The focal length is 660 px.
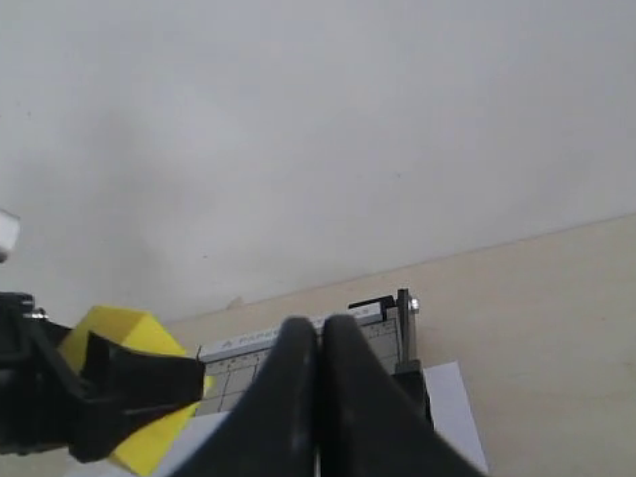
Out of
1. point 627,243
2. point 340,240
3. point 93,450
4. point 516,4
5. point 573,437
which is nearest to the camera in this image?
point 93,450

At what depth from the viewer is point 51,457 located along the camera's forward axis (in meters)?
0.601

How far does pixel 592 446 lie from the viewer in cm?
42.4

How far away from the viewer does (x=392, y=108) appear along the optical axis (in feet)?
2.050

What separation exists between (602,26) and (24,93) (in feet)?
1.788

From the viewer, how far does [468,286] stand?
0.633 metres

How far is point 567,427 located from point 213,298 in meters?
0.411

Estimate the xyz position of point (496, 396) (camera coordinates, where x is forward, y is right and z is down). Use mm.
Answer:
(489, 128, 113)

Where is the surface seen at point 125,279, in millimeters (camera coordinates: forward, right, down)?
(739, -211, 45)

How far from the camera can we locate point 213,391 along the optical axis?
54.4 centimetres

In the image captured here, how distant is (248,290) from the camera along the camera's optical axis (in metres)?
0.734

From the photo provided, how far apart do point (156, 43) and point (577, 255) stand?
439mm

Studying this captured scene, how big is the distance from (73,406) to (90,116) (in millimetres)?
434

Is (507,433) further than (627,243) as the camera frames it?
No

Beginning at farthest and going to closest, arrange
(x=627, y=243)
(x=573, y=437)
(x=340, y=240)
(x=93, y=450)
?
(x=340, y=240), (x=627, y=243), (x=573, y=437), (x=93, y=450)

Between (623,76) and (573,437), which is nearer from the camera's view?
(573,437)

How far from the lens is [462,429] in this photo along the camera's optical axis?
18.55 inches

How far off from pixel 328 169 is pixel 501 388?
27.2 cm

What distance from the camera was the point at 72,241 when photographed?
72.2 cm

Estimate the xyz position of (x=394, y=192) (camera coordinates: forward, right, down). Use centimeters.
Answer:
(66.5, 7.7, -4.7)

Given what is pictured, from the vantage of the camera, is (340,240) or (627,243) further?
(340,240)

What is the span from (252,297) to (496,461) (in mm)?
361

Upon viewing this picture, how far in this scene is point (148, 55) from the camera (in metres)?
0.620
